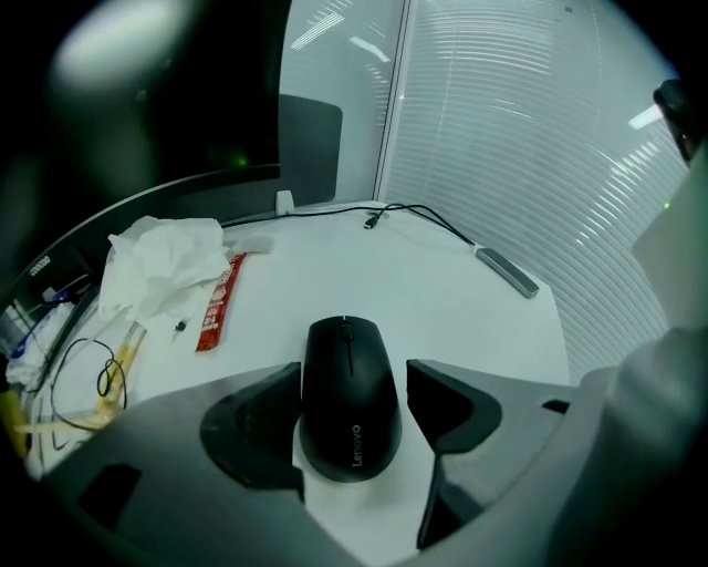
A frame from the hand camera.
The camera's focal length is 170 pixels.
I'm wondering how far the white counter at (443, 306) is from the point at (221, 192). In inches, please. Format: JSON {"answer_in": 16}
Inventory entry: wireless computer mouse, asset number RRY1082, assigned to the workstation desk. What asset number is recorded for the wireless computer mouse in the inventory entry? The recorded asset number is RRY1082.
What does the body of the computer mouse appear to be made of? Black plastic
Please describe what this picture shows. A gripper is positioned around a black computer mouse on a white desk, with crumpled white material, a red packet, cables and a monitor nearby, and window blinds behind.
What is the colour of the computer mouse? The computer mouse is black.
